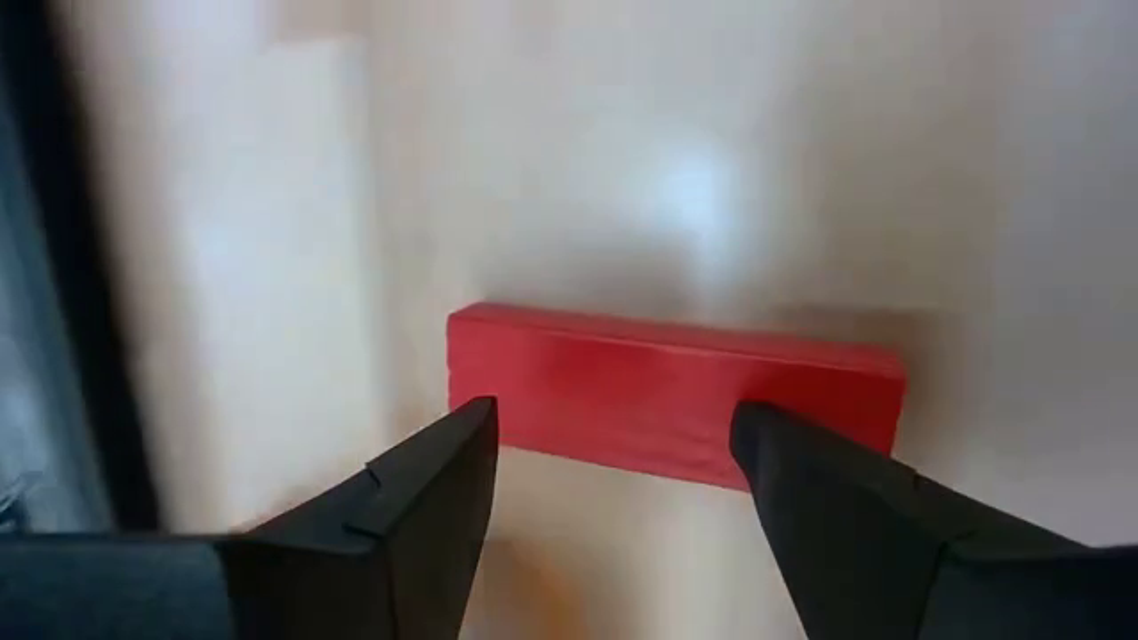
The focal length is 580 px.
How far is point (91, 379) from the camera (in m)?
0.145
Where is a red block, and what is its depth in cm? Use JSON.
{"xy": [617, 390], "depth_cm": 10.2}
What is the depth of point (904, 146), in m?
0.082
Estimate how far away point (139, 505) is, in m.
0.157
